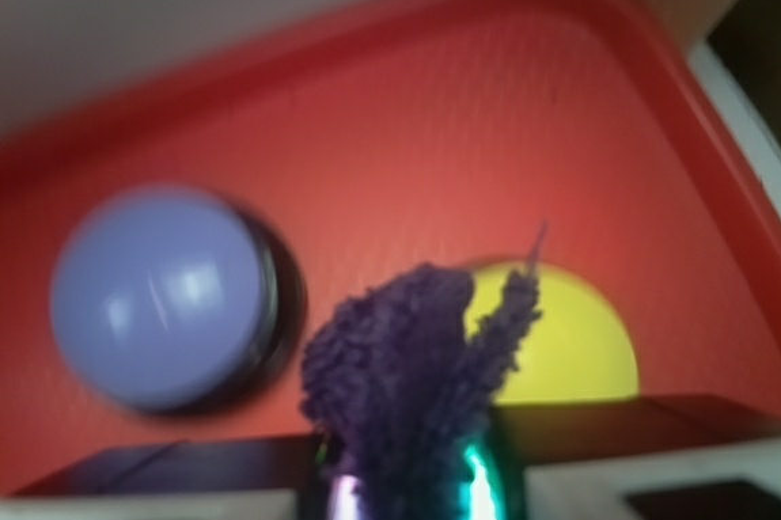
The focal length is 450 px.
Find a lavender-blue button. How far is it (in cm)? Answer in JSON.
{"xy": [160, 296], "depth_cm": 14.3}
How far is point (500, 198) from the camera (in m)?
0.187
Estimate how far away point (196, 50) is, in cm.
18.1
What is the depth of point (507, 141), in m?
0.192
